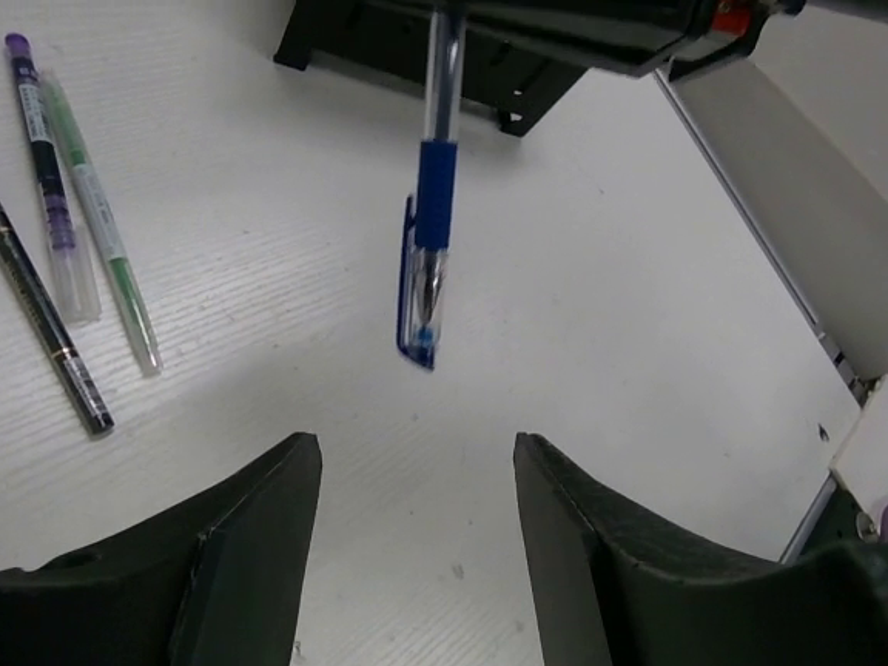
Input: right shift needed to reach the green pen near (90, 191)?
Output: no
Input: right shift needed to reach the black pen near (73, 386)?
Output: no
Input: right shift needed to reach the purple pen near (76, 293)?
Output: no
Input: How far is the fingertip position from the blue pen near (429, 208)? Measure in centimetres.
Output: 6.8 centimetres
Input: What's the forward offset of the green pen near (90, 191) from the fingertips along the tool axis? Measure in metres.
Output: 0.156 metres
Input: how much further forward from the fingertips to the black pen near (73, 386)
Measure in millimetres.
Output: 71 millimetres
